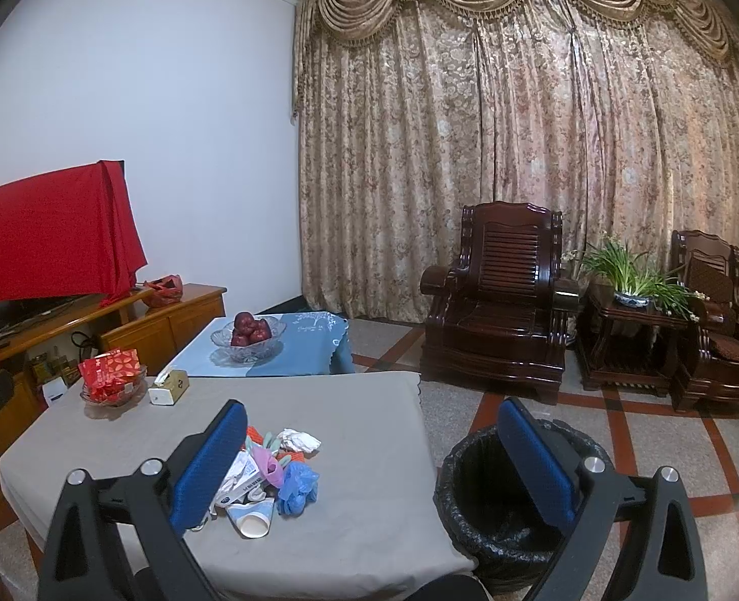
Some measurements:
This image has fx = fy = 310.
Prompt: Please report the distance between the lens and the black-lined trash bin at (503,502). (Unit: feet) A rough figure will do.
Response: 2 ft from the camera.

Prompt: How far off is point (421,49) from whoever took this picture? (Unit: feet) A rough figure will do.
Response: Roughly 6 ft from the viewpoint.

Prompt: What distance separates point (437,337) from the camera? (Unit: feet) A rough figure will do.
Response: Maybe 5 ft.

